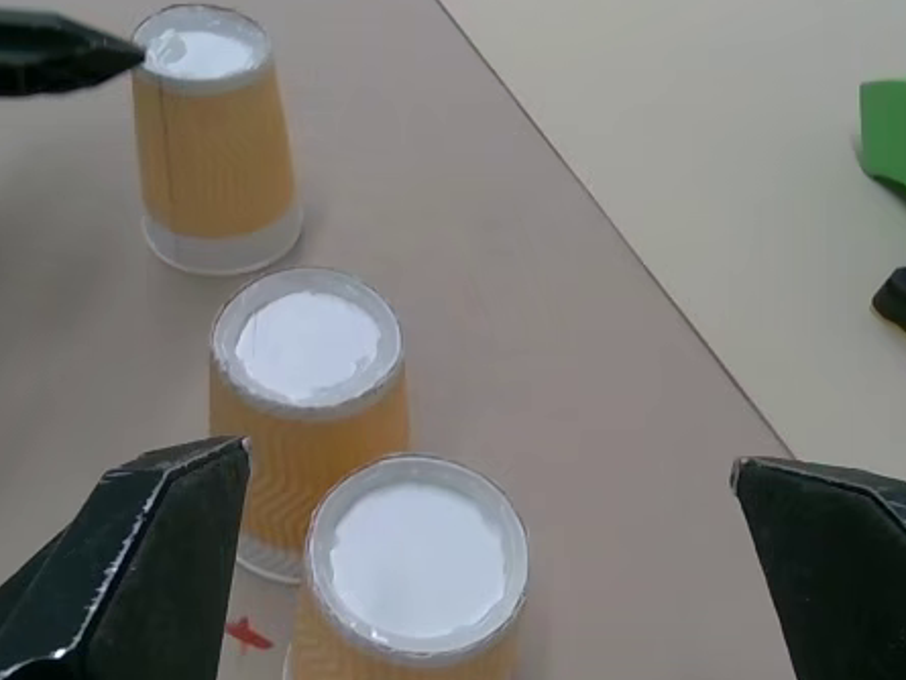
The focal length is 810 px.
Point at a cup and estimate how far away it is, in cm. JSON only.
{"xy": [224, 214], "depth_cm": 32.0}
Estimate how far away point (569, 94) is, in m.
0.463
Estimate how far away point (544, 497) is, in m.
0.294
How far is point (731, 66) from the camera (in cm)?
50.6
